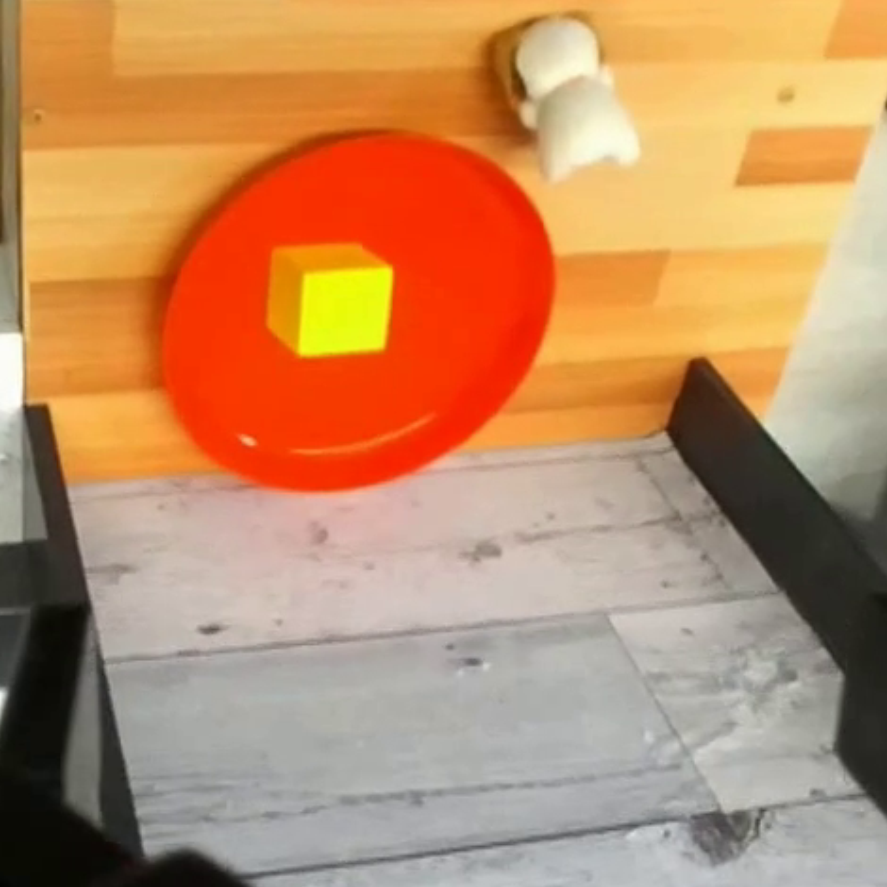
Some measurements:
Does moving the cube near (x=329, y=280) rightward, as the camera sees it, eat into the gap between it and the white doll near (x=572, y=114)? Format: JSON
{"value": "yes"}

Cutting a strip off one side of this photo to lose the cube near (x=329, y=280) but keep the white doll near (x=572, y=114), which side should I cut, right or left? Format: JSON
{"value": "left"}

